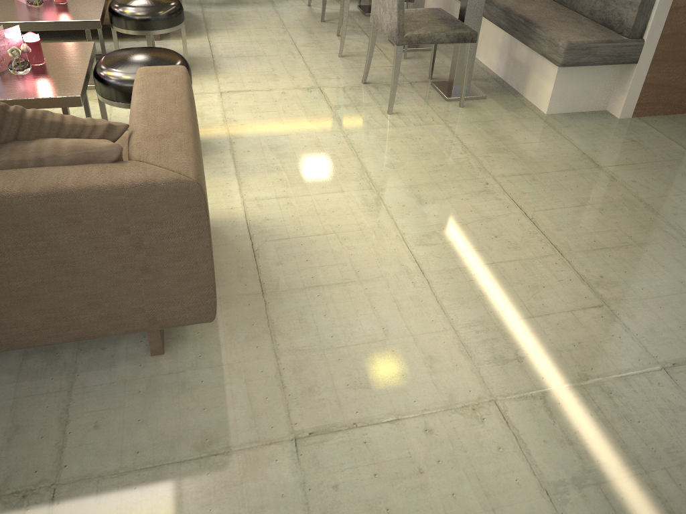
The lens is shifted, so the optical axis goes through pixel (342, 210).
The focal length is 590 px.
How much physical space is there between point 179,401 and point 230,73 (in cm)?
246

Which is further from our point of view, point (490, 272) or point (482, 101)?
point (482, 101)

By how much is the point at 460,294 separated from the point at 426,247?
0.93ft

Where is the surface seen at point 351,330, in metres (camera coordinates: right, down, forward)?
(0.03, 0.39, 1.92)

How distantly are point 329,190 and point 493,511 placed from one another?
1.50 m

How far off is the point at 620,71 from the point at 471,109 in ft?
2.82

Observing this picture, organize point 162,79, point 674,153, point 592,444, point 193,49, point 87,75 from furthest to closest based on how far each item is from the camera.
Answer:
1. point 193,49
2. point 674,153
3. point 87,75
4. point 162,79
5. point 592,444

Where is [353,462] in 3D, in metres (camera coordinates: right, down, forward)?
(0.03, 0.65, 1.53)

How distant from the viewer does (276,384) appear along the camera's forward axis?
172cm

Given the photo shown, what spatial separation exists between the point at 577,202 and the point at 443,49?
2.00 metres

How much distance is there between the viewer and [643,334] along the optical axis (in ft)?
6.45

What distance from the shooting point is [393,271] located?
2.17 meters

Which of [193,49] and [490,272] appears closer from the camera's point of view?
[490,272]

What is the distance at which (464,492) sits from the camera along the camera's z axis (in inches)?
58.0

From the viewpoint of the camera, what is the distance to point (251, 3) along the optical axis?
500 centimetres

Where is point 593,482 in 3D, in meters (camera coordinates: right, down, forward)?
(0.64, 0.70, 1.51)

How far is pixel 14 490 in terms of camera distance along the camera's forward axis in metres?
1.42

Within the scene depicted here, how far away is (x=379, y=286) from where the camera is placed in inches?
82.6

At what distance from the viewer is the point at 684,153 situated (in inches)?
121

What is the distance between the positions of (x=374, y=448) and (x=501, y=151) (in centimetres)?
185

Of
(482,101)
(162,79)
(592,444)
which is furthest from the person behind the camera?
(482,101)

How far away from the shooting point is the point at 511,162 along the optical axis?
2.90 metres

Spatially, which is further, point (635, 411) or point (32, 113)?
point (635, 411)
